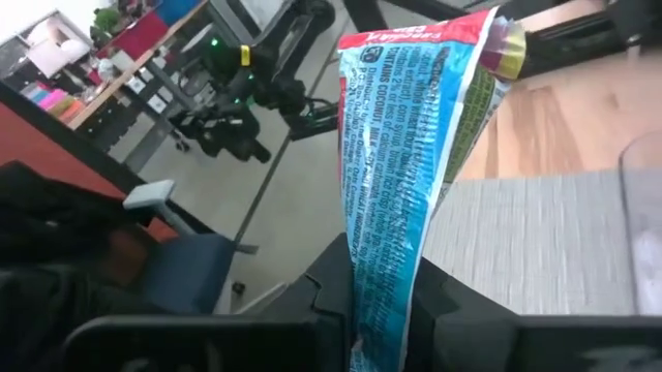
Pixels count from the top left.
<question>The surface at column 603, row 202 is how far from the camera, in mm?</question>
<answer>340 mm</answer>
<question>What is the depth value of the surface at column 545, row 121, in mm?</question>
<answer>442 mm</answer>
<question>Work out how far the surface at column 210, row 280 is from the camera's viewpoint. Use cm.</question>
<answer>107.2 cm</answer>
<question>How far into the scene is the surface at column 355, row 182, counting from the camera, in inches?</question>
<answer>3.1 in</answer>
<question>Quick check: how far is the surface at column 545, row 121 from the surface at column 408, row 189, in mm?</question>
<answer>466 mm</answer>
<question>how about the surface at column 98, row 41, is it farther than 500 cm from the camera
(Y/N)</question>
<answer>N</answer>
